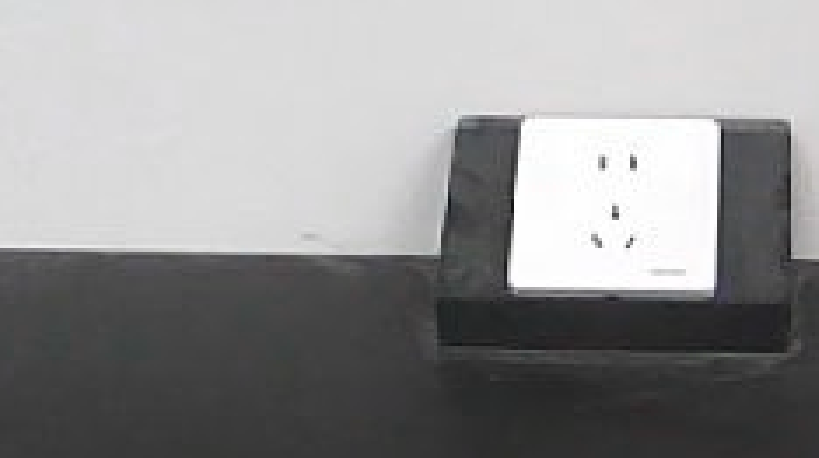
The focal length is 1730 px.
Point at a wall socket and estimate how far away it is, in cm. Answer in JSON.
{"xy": [617, 197], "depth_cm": 72.6}
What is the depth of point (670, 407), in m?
0.69
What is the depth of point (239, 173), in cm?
79.2
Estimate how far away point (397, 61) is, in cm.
75.8
